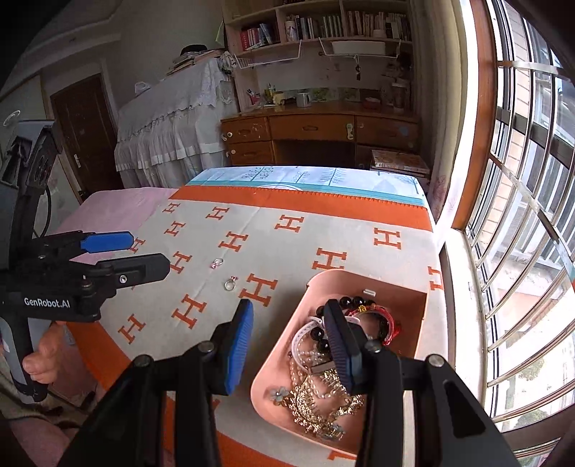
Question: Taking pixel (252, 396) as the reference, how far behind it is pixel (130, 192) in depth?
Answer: ~91.4 cm.

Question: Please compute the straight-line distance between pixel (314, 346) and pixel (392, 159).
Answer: ~88.4 cm.

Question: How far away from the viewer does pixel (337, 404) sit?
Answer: ~17.4 cm.

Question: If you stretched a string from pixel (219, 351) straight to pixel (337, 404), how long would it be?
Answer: ~16.9 cm.

